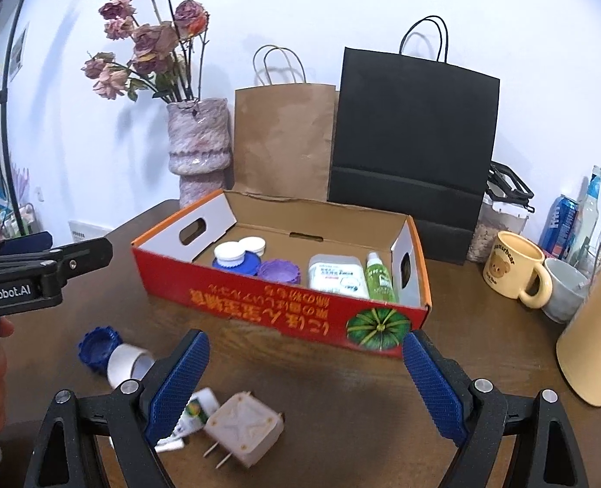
1. Estimate the distance from the camera to the point at (411, 97). Report lengths in mm.
325 mm
2. Would you say the point at (96, 291) sits under 500 mm away from the camera? True or false?
True
3. Would you say the point at (476, 291) or the point at (244, 451) is farther from the camera?
The point at (476, 291)
4. Depth reading at the point at (525, 210) in mm?
327 mm
5. Tell me the distance between the camera and the point at (509, 271). Report lengths in mm.
306 mm
6. how far away is the point at (411, 97) from the point at (244, 451)
Report lengths in mm.
445 mm
7. Please determine how far apart the point at (476, 291) and the point at (525, 210) are. Report lengths in mm.
172 mm
